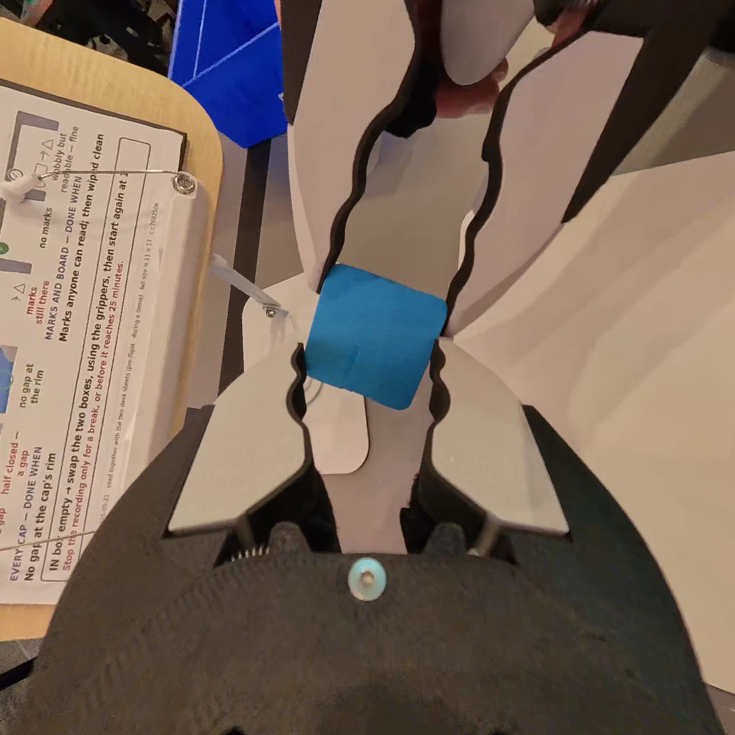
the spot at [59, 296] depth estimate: 17.7 cm
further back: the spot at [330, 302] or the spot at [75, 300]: the spot at [75, 300]
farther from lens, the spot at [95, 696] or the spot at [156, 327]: the spot at [156, 327]
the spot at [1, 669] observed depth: 222.8 cm
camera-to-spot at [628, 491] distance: 20.4 cm
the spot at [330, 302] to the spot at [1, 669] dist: 403.1 cm
